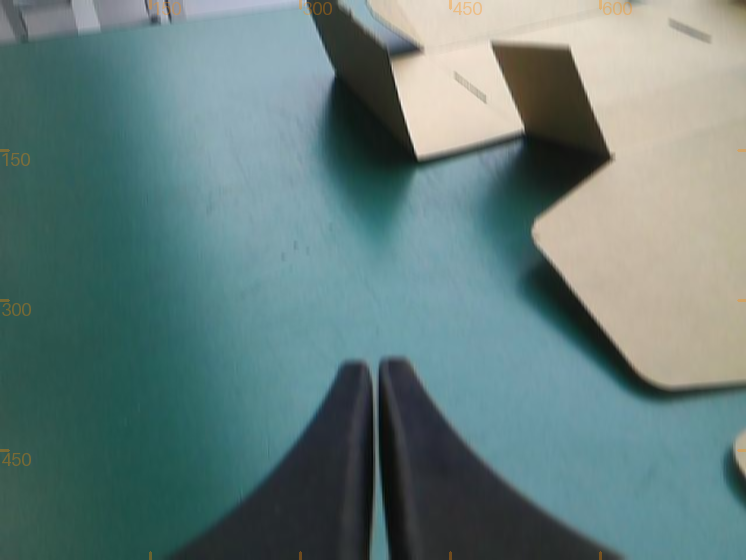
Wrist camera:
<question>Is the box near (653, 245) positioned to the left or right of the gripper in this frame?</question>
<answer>Right</answer>
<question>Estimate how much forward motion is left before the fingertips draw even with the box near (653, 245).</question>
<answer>0.274 m</answer>
